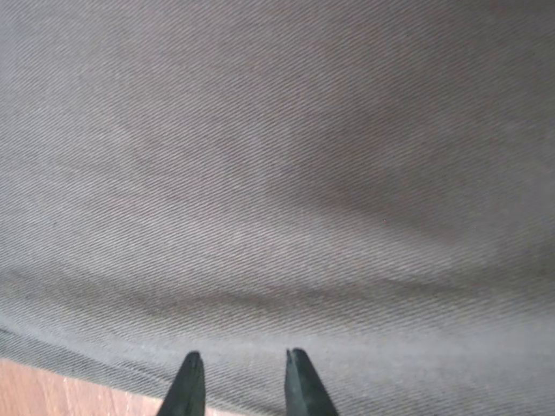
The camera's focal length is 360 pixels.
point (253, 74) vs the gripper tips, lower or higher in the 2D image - Higher.
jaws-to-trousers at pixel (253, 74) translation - 0.4 centimetres to the right / 5.5 centimetres up / 7.3 centimetres forward.
